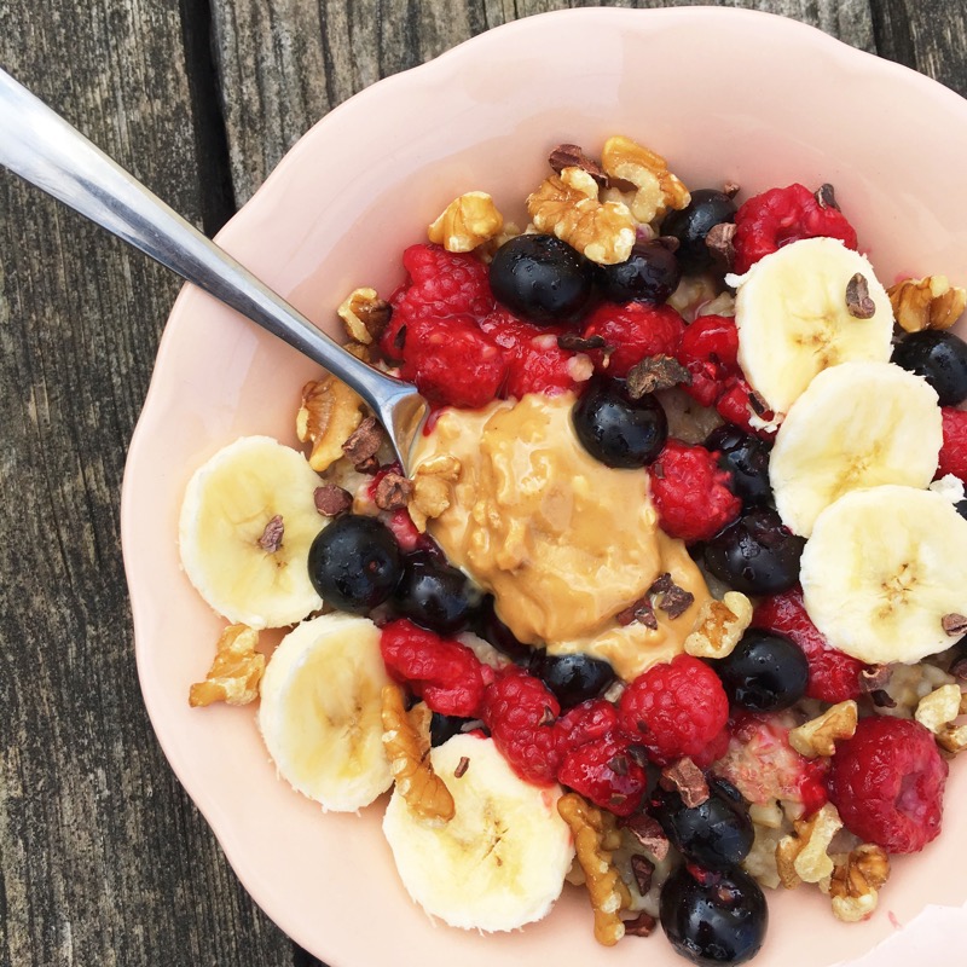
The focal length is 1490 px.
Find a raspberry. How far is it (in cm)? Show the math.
Pixel: (890, 783)
Opposite edges: (874, 717), (905, 852)
Span in the image = sqrt((905 - 874)^2 + (852 - 717)^2) = 139 px
Real span: about 2.3 cm
Depth = focal length * real span / span in the image = 1490 * 2.3 / 139 = 24.7 cm
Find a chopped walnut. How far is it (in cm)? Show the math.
Pixel: (597, 864)
Opposite edges: (575, 793), (617, 942)
Span in the image = sqrt((617 - 575)^2 + (942 - 793)^2) = 155 px
Real span: about 2.6 cm
Depth = focal length * real span / span in the image = 1490 * 2.6 / 155 = 25.0 cm
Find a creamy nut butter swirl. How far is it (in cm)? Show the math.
Pixel: (559, 532)
Opposite edges: (447, 411), (670, 658)
Span in the image = sqrt((670 - 447)^2 + (658 - 411)^2) = 333 px
Real span: about 5.6 cm
Depth = focal length * real span / span in the image = 1490 * 5.6 / 333 = 25.1 cm
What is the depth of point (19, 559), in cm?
29.2
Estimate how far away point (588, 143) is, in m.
0.26
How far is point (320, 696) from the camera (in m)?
0.26
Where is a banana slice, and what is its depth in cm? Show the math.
Pixel: (482, 844)
Opposite edges: (439, 747), (519, 926)
Span in the image = sqrt((519 - 439)^2 + (926 - 747)^2) = 196 px
Real span: about 3.4 cm
Depth = focal length * real span / span in the image = 1490 * 3.4 / 196 = 25.8 cm
